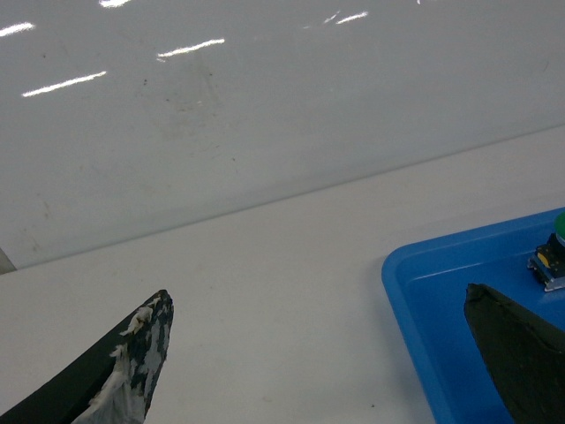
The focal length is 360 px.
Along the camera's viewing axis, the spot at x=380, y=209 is 44.5 cm out.
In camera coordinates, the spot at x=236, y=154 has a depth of 47.4 cm.
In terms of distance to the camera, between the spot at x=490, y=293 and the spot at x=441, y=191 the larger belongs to the spot at x=441, y=191.
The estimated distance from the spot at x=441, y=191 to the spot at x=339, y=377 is 26.3 cm.
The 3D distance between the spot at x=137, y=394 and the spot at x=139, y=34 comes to 42.0 cm.
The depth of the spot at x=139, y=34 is 39.1 cm.
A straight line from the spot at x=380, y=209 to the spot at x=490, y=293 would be 36.2 cm long.
